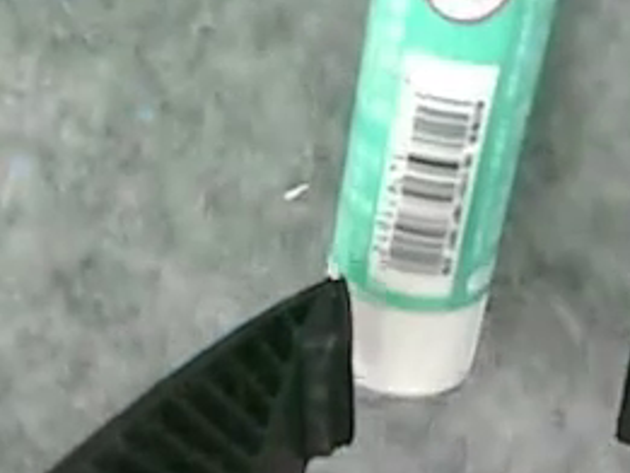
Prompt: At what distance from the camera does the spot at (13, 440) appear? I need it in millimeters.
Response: 165 mm from the camera.

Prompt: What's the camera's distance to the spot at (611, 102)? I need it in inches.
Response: The camera is 5.1 in from the spot at (611, 102).

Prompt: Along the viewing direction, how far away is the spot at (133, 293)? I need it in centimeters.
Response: I'd say 15.1 cm.

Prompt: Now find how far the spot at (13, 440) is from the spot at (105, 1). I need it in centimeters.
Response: Best guess: 6.8 cm.

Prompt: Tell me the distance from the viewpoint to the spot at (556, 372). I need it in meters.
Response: About 0.149 m.

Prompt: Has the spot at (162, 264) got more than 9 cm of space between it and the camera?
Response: yes

